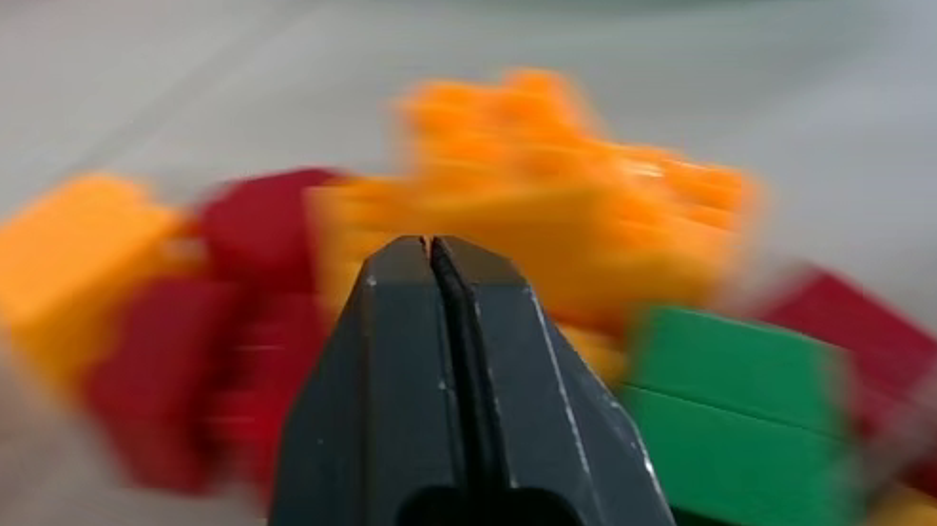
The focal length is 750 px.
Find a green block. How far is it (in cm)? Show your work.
Pixel: (728, 424)
Endpoints: (622, 388), (855, 458)
Apparent size = √((855 − 622)² + (458 − 388)²) = 243 px
True size ≈ 3.7 cm
Depth = focal length × true size / apparent size = 750 × 3.7 / 243 = 11.4 cm
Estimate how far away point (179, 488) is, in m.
0.144
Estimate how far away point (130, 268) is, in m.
0.153
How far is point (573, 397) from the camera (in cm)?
6.5
